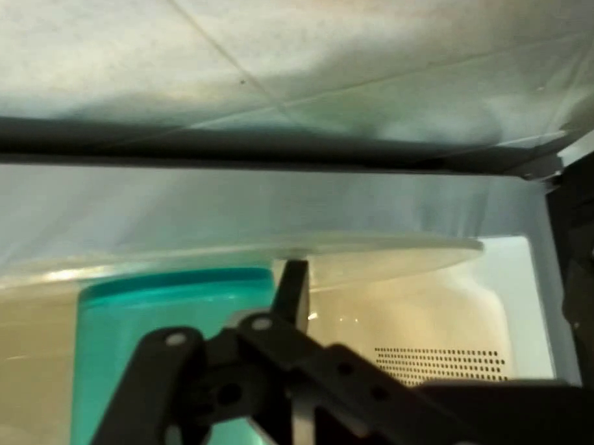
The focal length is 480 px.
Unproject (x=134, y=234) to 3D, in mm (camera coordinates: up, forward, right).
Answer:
(-4, 162, -52)

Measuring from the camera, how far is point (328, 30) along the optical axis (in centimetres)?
12.9

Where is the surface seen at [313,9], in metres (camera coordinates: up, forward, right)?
(0.054, 0.120, 0.004)

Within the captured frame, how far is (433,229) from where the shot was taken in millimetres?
210

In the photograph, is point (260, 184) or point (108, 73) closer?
point (108, 73)

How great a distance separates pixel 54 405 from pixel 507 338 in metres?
0.32

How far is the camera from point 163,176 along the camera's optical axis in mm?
169

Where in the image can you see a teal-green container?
(122,363)

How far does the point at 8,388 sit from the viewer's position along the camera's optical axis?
1.170 ft

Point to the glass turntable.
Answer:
(395,253)

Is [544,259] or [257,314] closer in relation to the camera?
[257,314]

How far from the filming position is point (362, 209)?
0.20 meters

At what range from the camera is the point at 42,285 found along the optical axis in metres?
0.16

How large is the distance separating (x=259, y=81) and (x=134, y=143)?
0.07m

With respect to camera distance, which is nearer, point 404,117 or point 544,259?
point 404,117

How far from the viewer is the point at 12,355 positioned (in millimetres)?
360

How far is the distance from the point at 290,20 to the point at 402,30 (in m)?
0.03

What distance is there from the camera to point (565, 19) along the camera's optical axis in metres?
0.13

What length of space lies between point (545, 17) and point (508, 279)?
0.526ft
